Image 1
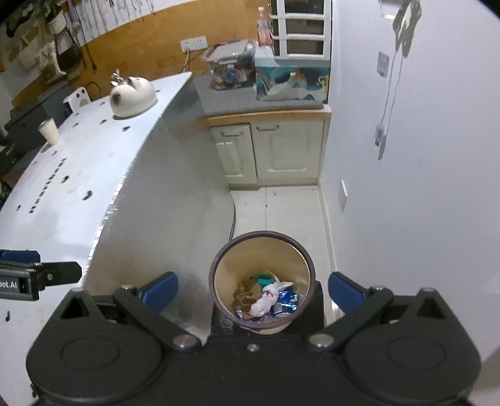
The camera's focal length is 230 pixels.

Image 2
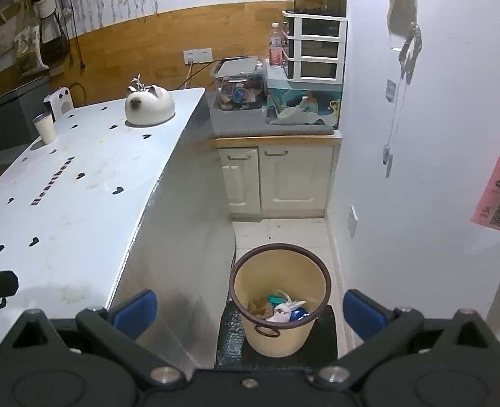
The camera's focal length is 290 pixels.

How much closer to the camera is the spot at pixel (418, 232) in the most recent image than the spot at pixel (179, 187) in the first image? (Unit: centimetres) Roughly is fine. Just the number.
11

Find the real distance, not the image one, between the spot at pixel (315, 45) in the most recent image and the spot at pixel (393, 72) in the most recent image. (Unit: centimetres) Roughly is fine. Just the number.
50

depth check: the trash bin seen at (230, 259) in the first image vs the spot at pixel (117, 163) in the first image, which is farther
trash bin seen at (230, 259) in the first image

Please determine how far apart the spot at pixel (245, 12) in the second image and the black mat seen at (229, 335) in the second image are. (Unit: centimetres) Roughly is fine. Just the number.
162

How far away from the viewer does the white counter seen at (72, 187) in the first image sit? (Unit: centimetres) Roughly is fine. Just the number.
44

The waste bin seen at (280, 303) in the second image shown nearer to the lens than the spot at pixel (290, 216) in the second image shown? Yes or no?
Yes

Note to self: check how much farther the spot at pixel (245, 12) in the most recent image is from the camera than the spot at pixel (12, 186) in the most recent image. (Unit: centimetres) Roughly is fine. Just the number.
72

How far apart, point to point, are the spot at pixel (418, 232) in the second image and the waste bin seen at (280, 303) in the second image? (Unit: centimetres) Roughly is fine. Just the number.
47

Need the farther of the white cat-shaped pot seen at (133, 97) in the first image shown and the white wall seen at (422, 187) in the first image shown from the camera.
white cat-shaped pot

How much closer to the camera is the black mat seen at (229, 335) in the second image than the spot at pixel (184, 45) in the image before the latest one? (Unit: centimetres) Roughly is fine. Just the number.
30

